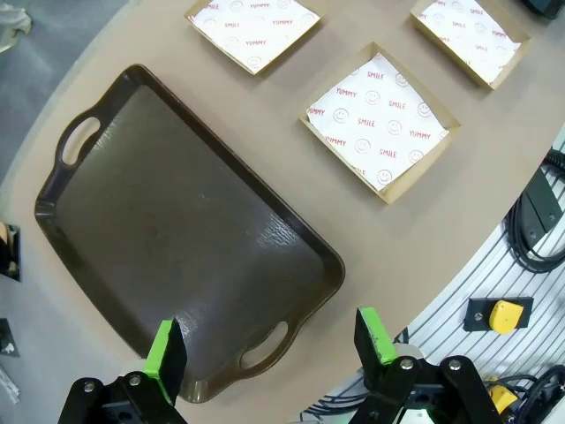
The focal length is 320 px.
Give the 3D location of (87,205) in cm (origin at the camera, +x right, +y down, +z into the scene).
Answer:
(-27.1, -1.8, 40.4)

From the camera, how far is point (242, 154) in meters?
0.38

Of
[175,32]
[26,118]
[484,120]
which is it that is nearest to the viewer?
[484,120]

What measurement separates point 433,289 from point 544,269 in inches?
13.18

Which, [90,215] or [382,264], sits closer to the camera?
[382,264]

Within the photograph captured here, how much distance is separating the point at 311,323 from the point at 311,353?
0.136 feet

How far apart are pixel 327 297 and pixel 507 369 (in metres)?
0.48

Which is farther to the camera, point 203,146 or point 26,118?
point 26,118

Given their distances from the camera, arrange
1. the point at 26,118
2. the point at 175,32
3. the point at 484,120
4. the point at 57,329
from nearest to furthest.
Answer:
the point at 484,120 → the point at 175,32 → the point at 57,329 → the point at 26,118

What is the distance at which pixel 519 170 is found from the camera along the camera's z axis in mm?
335

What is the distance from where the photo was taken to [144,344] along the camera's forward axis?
397 mm

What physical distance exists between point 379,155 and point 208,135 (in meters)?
0.20

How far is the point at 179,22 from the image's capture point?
379 millimetres

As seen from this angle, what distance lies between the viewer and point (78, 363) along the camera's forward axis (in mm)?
427

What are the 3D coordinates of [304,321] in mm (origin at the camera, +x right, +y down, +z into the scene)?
(31, 116, 349)

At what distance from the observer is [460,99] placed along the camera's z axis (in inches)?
13.41

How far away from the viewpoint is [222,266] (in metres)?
0.38

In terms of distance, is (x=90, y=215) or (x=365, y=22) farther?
(x=90, y=215)

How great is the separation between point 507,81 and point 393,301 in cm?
33.9

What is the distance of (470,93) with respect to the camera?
33.8cm

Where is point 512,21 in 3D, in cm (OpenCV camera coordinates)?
(35.1, -29.2, 31.5)

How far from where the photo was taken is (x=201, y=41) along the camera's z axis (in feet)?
1.23

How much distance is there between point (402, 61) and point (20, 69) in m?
2.31
